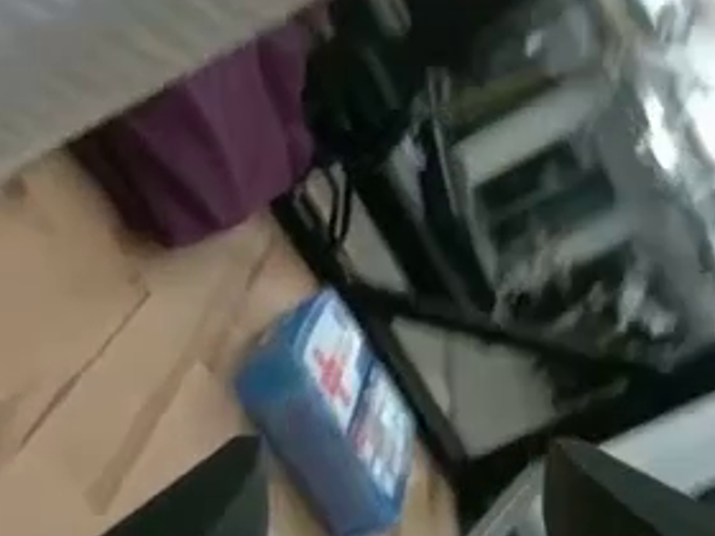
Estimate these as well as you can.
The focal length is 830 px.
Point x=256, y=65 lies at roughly 0.531 m from the camera.
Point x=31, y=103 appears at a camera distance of 0.098 m.
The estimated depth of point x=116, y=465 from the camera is 0.328 m.
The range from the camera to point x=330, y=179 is 0.727 m.
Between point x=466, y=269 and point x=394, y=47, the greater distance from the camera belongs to point x=466, y=269.
